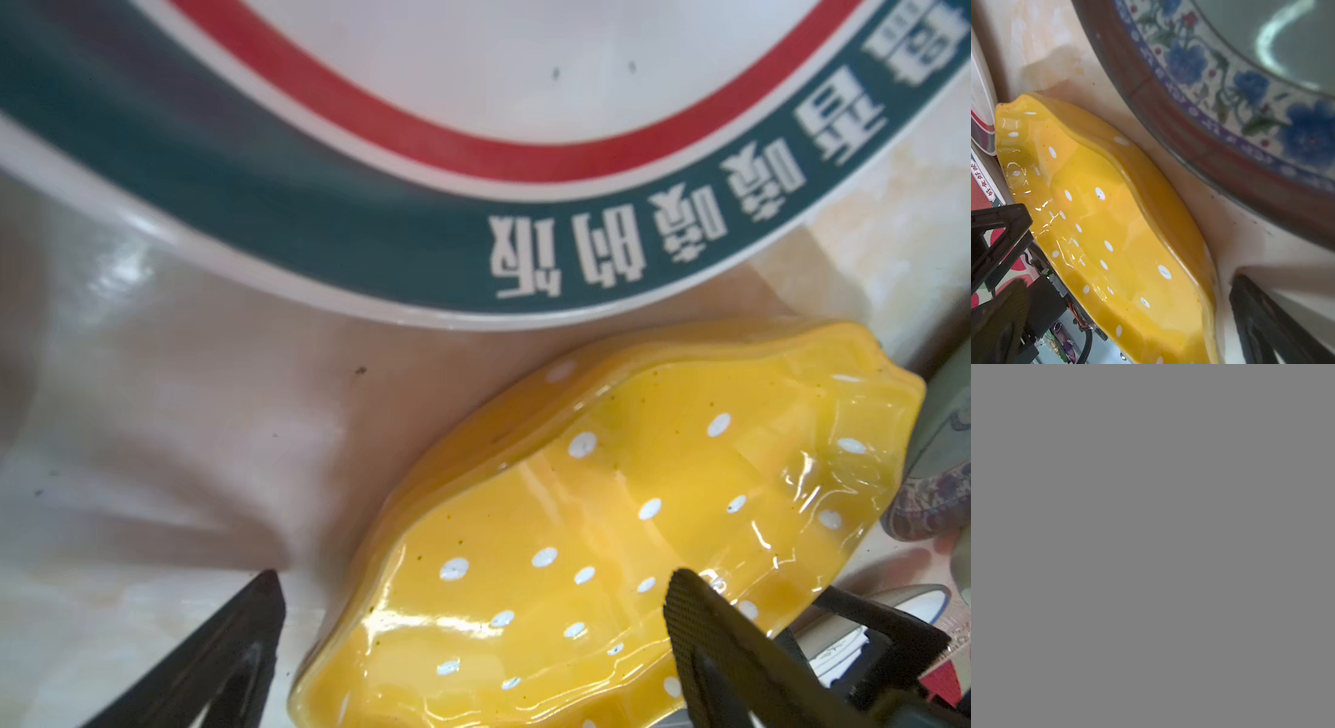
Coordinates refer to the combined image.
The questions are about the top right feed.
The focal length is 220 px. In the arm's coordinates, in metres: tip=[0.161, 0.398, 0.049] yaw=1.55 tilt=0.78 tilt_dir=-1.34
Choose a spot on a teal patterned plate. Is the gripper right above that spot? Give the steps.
Teal patterned plate: at (1256, 126)
Going straight down, the gripper lands at: (1162, 248)
Error right in the image ≈ 0.021 m
Error up in the image ≈ 0.070 m
Image right, in the arm's axes = (cos(yaw), sin(yaw)) = (cos(1.55), sin(1.55)) = (0.021, 1.000)
Image up, in the arm's axes = (-sin(yaw), cos(yaw)) = (-1.000, 0.021)
Move = error right × image right + error up × image up = 0.021 × (0.021, 1.000) + 0.070 × (-1.000, 0.021) = (-0.070, 0.022) m
Target = tip + move = (0.161, 0.398) + (-0.070, 0.022) = (0.091, 0.420) m
Length of the move = √((-0.070)² + 0.022²) = 0.073 m
Lined up (within 0.02 m)? 0.073 ≥ 0.02, so no
